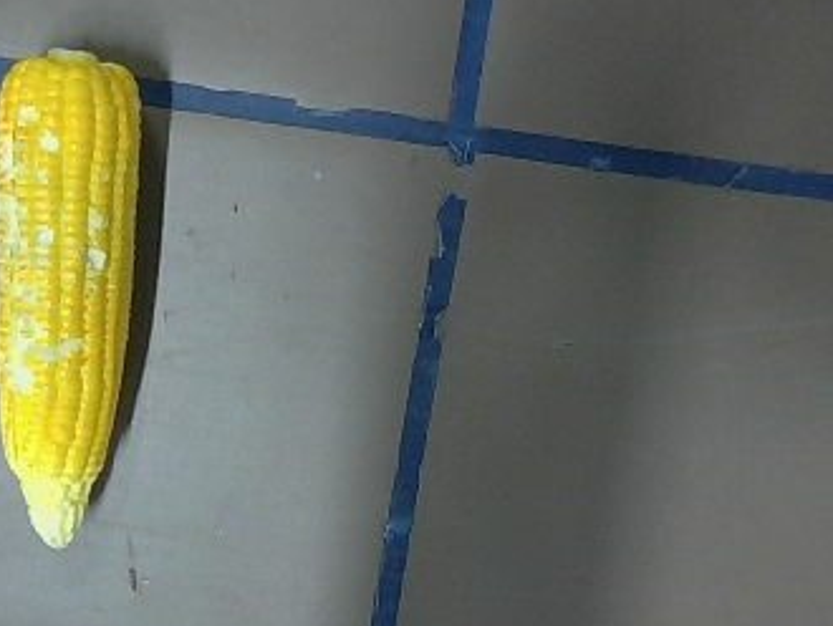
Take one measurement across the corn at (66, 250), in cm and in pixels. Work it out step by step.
Actual size ≈ 18.2 cm
Endpoints: (66, 51), (66, 543)
Apparent size = 543 - 51 = 492 px
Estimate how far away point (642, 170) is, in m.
0.433
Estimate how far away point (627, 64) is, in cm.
42.6
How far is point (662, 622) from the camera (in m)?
0.465
